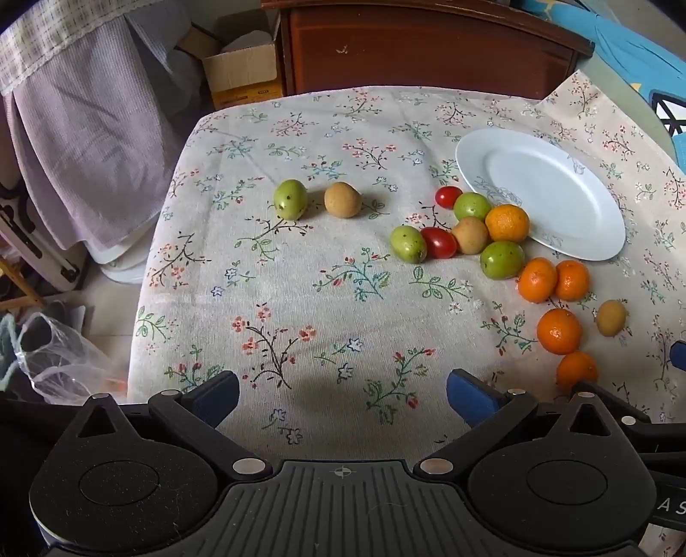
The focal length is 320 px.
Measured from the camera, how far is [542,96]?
0.381 m

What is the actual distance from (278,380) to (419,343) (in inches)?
3.50

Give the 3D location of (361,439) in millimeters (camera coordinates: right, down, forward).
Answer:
(9, 78, 162)

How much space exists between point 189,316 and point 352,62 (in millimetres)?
371

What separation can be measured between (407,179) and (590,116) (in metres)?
0.378

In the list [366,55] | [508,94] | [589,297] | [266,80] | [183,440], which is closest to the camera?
[183,440]

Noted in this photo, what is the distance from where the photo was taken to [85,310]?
575 mm

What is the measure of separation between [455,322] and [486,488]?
160mm

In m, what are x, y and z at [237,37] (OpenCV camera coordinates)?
(-0.256, -0.623, 0.550)

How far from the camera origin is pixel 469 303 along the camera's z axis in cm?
20.7

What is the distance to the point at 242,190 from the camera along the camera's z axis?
275 mm

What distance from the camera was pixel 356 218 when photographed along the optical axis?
25.3 centimetres

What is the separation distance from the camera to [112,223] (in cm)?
45.1

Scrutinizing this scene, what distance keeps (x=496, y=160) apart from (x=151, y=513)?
37.6cm

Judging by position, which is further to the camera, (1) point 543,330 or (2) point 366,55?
(2) point 366,55

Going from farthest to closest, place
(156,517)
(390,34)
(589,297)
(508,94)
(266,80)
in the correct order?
(266,80), (508,94), (390,34), (589,297), (156,517)

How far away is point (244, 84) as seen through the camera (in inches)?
17.42

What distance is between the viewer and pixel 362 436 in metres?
0.163

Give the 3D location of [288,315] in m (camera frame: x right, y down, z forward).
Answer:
(-0.036, 0.012, 0.205)

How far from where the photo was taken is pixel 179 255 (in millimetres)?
229

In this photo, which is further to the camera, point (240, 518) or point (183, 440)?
point (183, 440)

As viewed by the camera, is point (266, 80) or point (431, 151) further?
point (266, 80)

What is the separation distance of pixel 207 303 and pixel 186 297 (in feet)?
0.060
